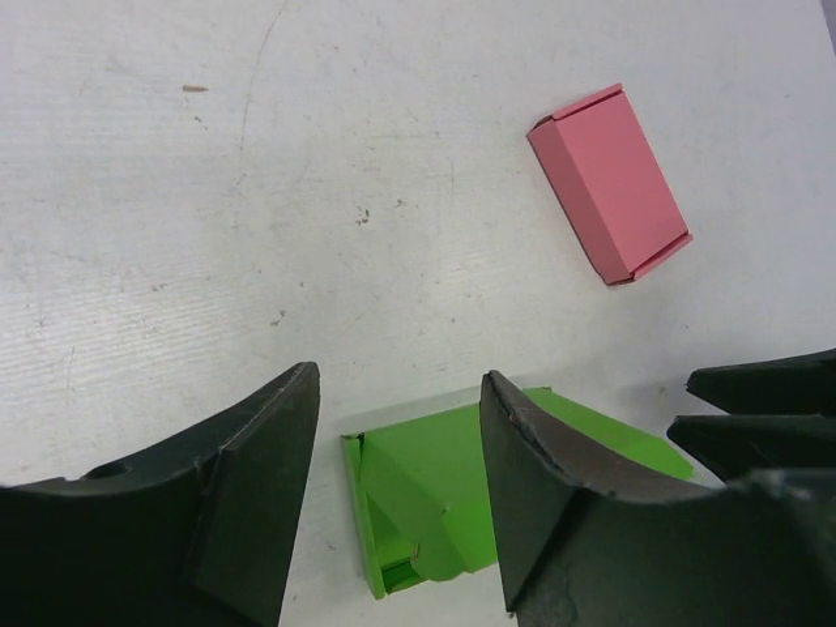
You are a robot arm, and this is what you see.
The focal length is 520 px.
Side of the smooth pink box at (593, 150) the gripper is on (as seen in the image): left
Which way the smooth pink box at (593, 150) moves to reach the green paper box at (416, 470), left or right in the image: left.
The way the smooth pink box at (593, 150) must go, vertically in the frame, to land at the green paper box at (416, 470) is down.
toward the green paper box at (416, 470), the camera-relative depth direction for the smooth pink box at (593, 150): closer
